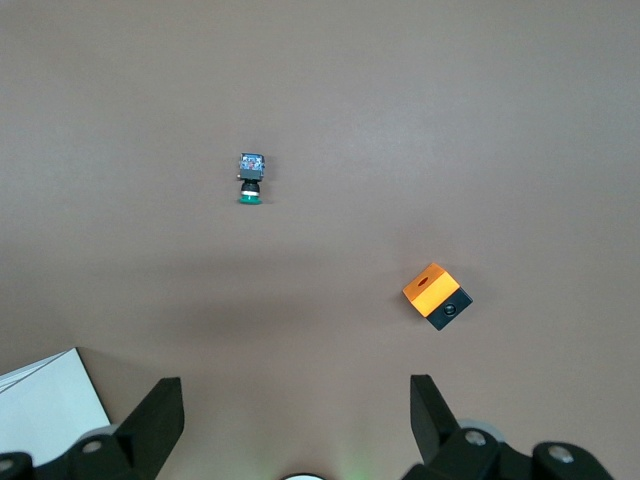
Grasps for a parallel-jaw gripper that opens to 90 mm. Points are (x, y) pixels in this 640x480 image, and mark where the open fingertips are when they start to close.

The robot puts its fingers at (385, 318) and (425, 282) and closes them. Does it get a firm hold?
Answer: No

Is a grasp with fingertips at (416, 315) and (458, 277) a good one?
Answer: Yes

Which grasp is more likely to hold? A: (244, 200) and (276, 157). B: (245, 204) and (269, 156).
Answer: B

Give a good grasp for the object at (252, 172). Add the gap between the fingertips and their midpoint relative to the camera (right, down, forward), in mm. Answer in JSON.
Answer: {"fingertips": [[235, 176], [269, 180]], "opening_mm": 57, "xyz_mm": [-116, -105, 643]}

